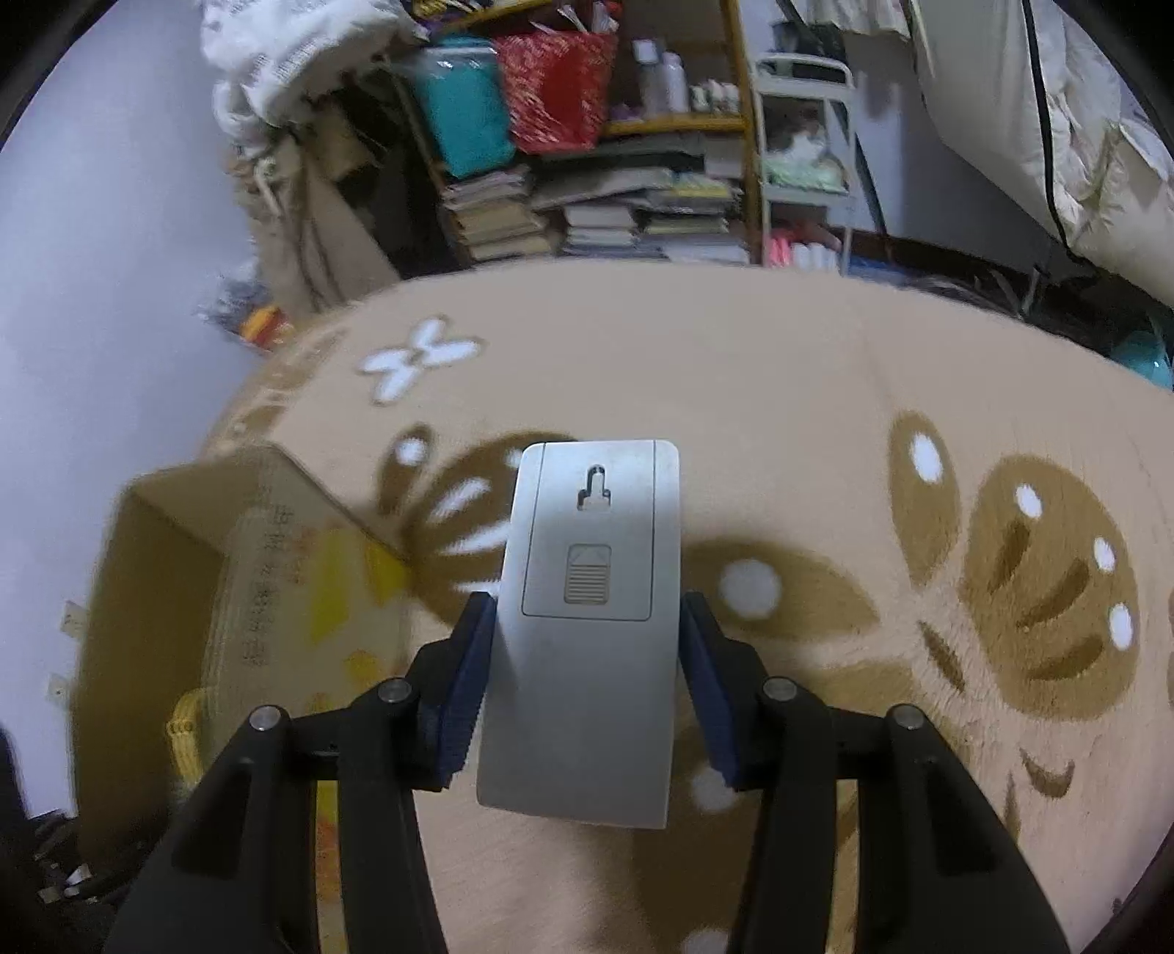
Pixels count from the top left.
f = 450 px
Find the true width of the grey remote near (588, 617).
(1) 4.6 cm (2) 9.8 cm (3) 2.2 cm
(1) 4.6 cm
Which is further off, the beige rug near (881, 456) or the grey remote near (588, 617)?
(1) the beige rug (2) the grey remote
(1) the beige rug
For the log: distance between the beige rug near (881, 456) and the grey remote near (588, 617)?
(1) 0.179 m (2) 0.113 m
(1) 0.179 m
